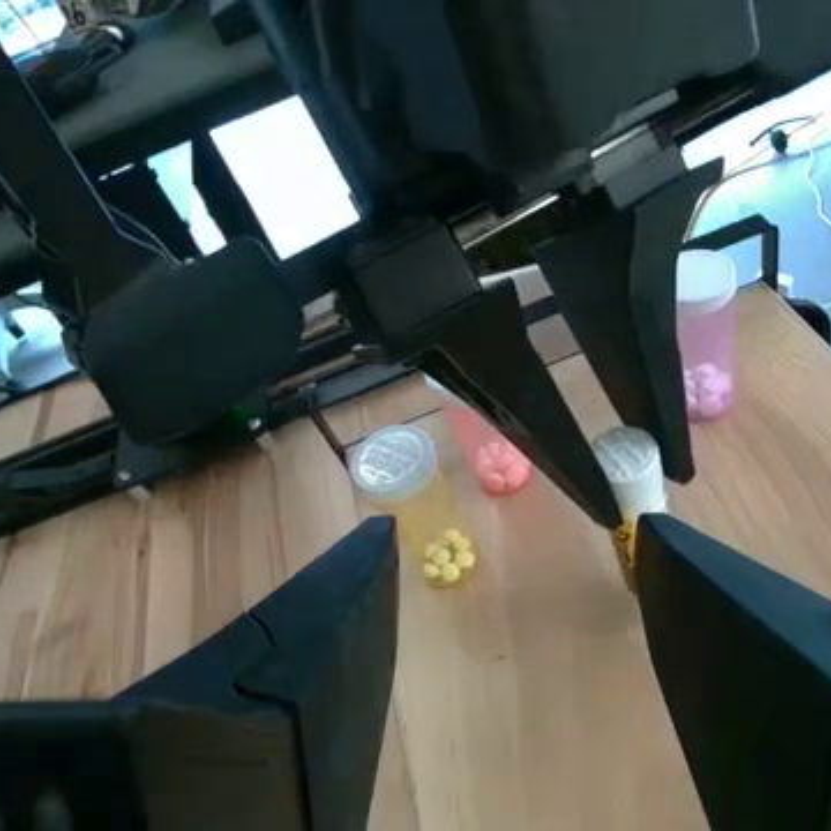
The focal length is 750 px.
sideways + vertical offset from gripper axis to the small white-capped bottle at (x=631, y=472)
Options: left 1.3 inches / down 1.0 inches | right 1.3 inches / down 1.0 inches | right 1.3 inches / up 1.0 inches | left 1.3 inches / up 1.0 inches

right 1.3 inches / down 1.0 inches

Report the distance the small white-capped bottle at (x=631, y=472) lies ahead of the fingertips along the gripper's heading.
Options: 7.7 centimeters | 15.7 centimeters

7.7 centimeters

